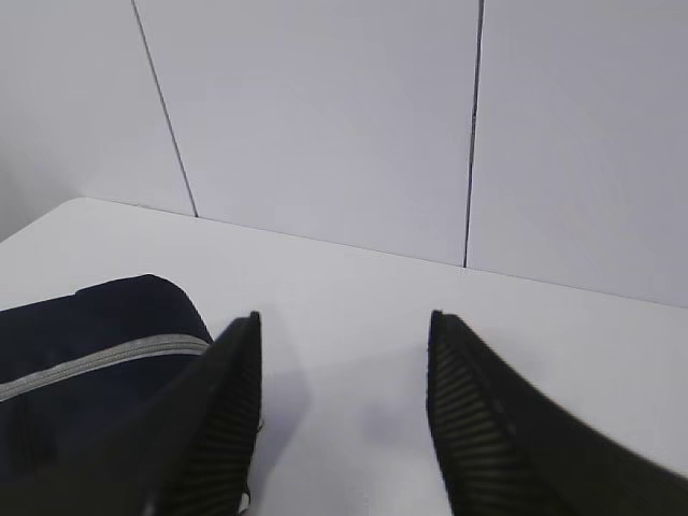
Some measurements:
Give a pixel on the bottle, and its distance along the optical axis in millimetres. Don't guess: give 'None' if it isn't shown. None
